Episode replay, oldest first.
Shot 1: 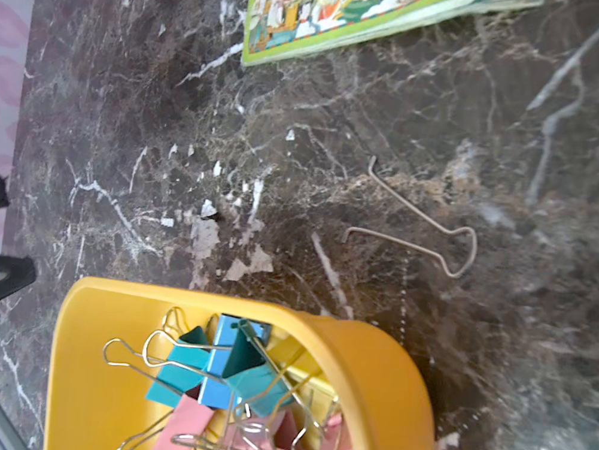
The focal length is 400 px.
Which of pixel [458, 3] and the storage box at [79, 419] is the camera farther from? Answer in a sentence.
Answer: Between pixel [458, 3] and the storage box at [79, 419], the more distant from the lens is the storage box at [79, 419].
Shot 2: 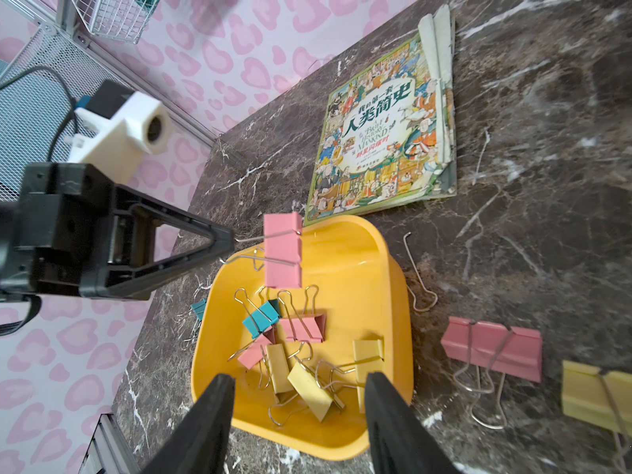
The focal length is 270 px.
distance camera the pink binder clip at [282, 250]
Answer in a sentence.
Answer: The distance from the camera to the pink binder clip at [282, 250] comes out to 19.4 cm.
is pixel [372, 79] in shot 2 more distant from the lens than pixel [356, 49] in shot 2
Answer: No.
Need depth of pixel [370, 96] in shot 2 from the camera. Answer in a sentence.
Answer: From the lens, pixel [370, 96] in shot 2 is about 37.3 cm away.
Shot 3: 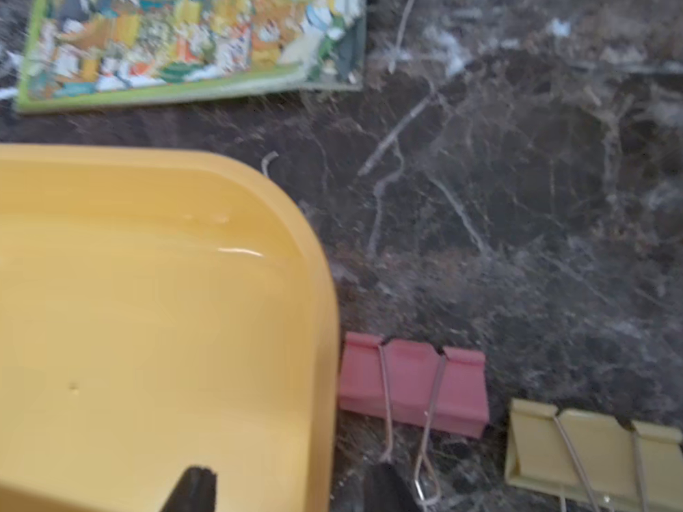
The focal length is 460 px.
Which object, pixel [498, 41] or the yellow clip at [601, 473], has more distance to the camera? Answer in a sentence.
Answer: Checking pixel [498, 41] against the yellow clip at [601, 473], the farther from the camera turns out to be pixel [498, 41].
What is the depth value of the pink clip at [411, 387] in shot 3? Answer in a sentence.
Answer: The pink clip at [411, 387] in shot 3 sits 16.8 cm from the camera.
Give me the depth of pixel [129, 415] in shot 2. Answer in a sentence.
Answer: The distance between the lens and pixel [129, 415] in shot 2 is 49.4 cm.
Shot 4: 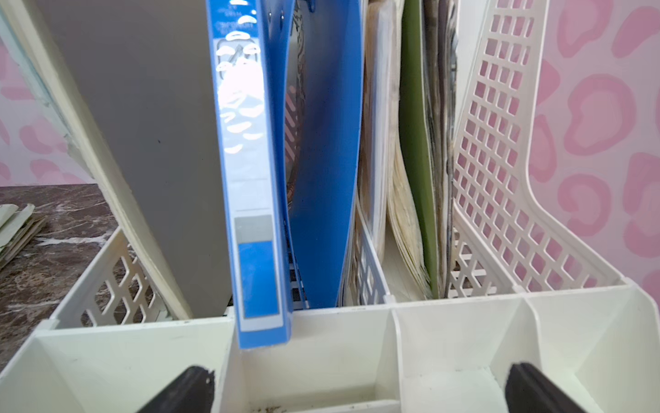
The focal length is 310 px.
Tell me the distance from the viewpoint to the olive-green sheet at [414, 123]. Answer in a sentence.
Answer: The olive-green sheet at [414, 123] appears at a camera distance of 18.5 cm.
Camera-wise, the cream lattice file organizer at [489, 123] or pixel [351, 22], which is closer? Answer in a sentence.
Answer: Of the cream lattice file organizer at [489, 123] and pixel [351, 22], nearest the camera position is pixel [351, 22].
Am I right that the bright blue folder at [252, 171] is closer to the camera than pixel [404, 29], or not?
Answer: Yes.
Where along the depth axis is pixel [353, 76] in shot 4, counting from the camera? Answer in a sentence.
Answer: The camera is separated from pixel [353, 76] in shot 4 by 14.8 cm.
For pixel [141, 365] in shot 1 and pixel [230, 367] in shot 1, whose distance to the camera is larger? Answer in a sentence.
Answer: Of pixel [141, 365] in shot 1 and pixel [230, 367] in shot 1, the more remote from the camera is pixel [141, 365] in shot 1.
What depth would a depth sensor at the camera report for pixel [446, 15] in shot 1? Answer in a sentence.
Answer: From the look of it, pixel [446, 15] in shot 1 is 16.9 cm from the camera.
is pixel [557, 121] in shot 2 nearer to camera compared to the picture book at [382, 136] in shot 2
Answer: Yes.
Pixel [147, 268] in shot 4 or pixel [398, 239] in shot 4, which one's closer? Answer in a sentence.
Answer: Measured from the camera, the closer of pixel [398, 239] in shot 4 and pixel [147, 268] in shot 4 is pixel [147, 268] in shot 4.
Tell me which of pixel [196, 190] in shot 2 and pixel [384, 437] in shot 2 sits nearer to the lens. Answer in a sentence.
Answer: Between pixel [196, 190] in shot 2 and pixel [384, 437] in shot 2, the one more in the foreground is pixel [384, 437] in shot 2.
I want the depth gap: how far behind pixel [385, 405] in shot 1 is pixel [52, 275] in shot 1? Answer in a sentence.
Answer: Relative to the camera, pixel [52, 275] in shot 1 is deeper than pixel [385, 405] in shot 1 by 36.5 cm.
